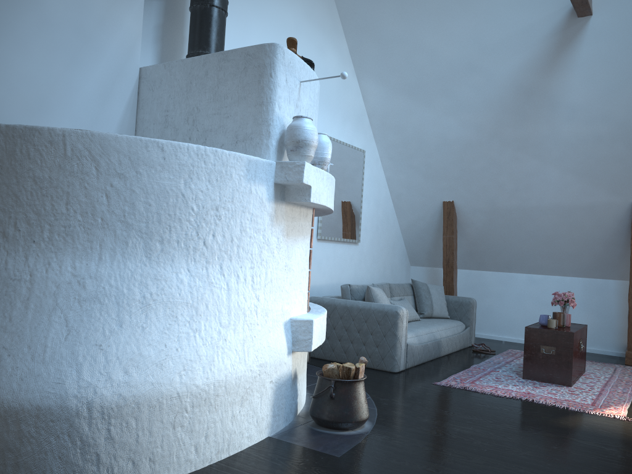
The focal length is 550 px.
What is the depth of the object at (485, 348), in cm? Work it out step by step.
Endpoints: (472, 348), (495, 350)
Physical size ≈ 28.0 cm
Size in the image = sqrt((495 - 472)^2 + (350 - 348)^2) = 23 px
Depth = focal length * physical size / size in the image = 550 * 28.0 / 23 = 669.6 cm
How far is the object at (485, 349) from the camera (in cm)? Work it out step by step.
Endpoints: (472, 348), (495, 350)
Physical size ≈ 27.4 cm
Size in the image = sqrt((495 - 472)^2 + (350 - 348)^2) = 23 px
Depth = focal length * physical size / size in the image = 550 * 27.4 / 23 = 655.2 cm
